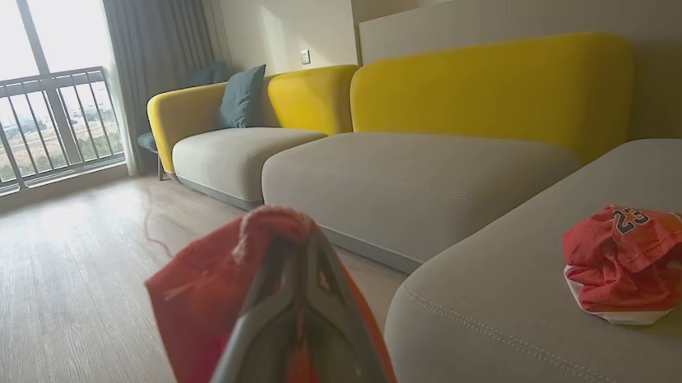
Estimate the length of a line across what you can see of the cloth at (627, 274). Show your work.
Real span ~ 13.7 cm
Endpoints: (621, 323), (636, 209)
Span in the image = sqrt((636 - 621)**2 + (323 - 209)**2) = 115 px
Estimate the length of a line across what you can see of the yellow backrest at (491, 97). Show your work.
Real span ~ 112.7 cm
Endpoints: (350, 97), (630, 97)
Span in the image = 630 - 350 = 280 px
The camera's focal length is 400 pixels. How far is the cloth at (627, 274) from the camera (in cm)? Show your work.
Distance from the camera = focal length * real span / span in the image = 400 * 13.7 / 115 = 47.7 cm
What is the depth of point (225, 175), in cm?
209.2
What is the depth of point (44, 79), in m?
3.097
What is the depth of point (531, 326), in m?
0.519
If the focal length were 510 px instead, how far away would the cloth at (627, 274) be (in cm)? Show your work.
Distance from the camera = focal length * real span / span in the image = 510 * 13.7 / 115 = 60.8 cm
